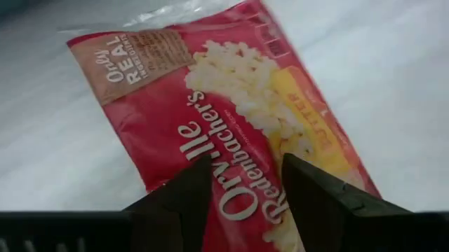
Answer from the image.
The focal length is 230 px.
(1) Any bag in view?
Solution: yes
